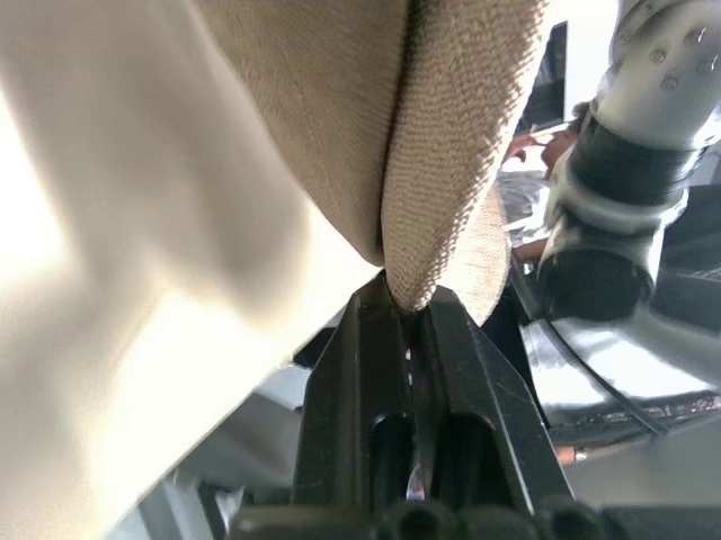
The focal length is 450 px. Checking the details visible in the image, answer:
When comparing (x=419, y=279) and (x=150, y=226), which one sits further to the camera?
(x=150, y=226)

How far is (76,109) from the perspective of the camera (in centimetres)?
11.7

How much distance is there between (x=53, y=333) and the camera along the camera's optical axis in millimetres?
100

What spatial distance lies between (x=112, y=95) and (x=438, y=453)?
0.431ft

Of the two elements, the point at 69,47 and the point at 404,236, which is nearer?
the point at 404,236

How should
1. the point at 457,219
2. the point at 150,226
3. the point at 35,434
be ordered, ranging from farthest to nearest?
the point at 150,226 → the point at 35,434 → the point at 457,219

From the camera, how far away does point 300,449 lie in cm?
6.1

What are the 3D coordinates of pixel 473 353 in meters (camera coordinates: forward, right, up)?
(0.068, 0.017, -0.013)

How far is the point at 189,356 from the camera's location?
5.36 inches

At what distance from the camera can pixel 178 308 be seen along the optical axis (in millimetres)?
135

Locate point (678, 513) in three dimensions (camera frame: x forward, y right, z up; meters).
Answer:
(0.049, 0.035, -0.027)

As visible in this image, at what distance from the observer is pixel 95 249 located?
0.114m

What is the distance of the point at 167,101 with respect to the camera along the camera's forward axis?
0.485ft

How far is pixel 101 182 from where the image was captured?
0.120m

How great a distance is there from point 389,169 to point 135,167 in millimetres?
95

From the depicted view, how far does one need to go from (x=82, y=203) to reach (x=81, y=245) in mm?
12

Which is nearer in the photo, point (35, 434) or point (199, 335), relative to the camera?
point (35, 434)

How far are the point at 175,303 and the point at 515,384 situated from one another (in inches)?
4.13

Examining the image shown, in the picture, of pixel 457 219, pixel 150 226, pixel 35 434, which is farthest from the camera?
pixel 150 226

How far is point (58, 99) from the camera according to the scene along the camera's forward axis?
112mm

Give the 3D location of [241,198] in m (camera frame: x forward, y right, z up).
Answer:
(0.174, -0.047, 0.029)

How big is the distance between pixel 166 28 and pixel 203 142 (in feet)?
0.133
